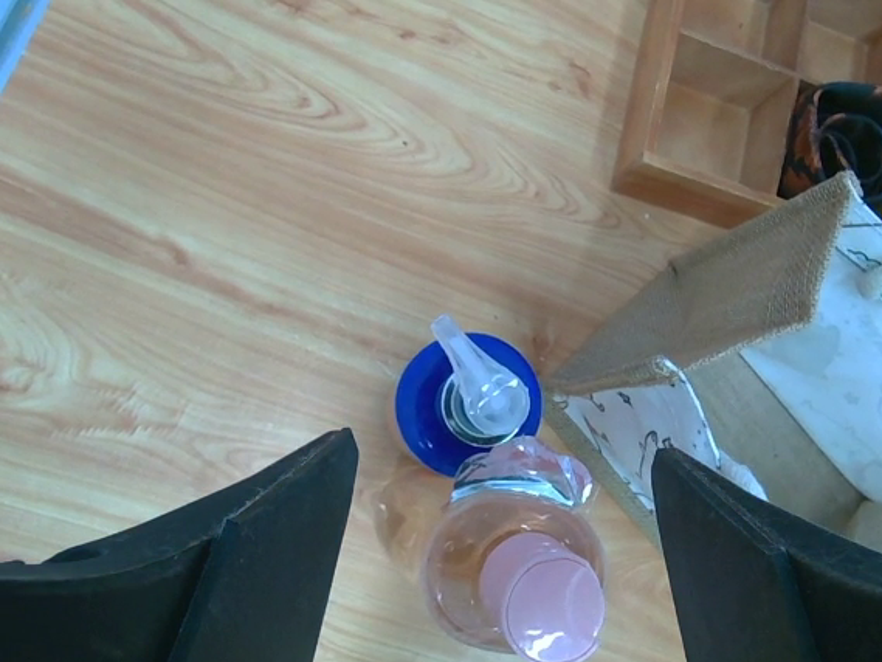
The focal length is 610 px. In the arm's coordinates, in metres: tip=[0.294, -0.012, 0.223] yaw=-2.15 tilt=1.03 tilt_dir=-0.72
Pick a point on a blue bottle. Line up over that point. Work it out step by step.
Blue bottle: at (470, 388)
Spot straight below the gripper: (465, 454)
Gap right in the picture ≈ -0.003 m
Gap up in the picture ≈ 0.019 m
Picture right, in the arm's axes = (cos(yaw), sin(yaw)) = (cos(-2.15), sin(-2.15)) = (-0.547, -0.837)
Picture up, in the arm's axes = (-sin(yaw), cos(yaw)) = (0.837, -0.547)
Move = gap right × picture right + gap up × picture up = -0.003 × (-0.547, -0.837) + 0.019 × (0.837, -0.547) = (0.018, -0.008) m
New position = tip + move = (0.294, -0.012) + (0.018, -0.008) = (0.312, -0.020) m
Length of the move = √(0.018² + (-0.008)²) = 0.01970 m
Already lined up (within 0.02 m)? 0.01970 < 0.02, so yes
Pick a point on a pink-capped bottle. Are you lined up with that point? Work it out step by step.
Pink-capped bottle: at (515, 551)
Spot straight below the gripper: (465, 454)
Gap right in the picture ≈ 0.011 m
Gap up in the picture ≈ -0.028 m
Picture right, in the arm's axes = (cos(yaw), sin(yaw)) = (cos(-2.15), sin(-2.15)) = (-0.547, -0.837)
Picture up, in the arm's axes = (-sin(yaw), cos(yaw)) = (0.837, -0.547)
Move = gap right × picture right + gap up × picture up = 0.011 × (-0.547, -0.837) + (-0.028) × (0.837, -0.547) = (-0.029, 0.006) m
New position = tip + move = (0.294, -0.012) + (-0.029, 0.006) = (0.265, -0.006) m
Length of the move = √((-0.029)² + 0.006²) = 0.030 m
Lined up (within 0.02 m)? 0.030 ≥ 0.02, so no
